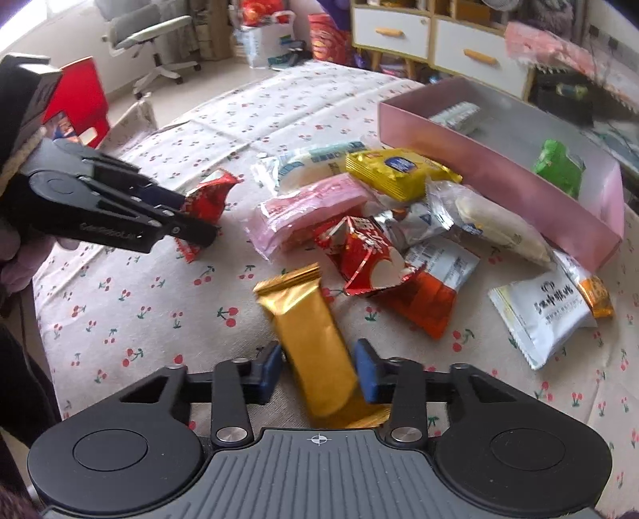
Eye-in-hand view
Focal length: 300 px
Prompt: Is pixel x=154, y=50 nearer the camera than pixel x=294, y=504, or is it the reverse?
Response: Pixel x=294, y=504 is nearer.

Prompt: Quick one: depth of pixel x=103, y=243?
Response: Roughly 12.8 centimeters from the viewpoint.

Prompt: At which pixel can you see a gold foil bar packet, and how far away, in cm?
Response: x=312, y=335, 14.1 centimeters

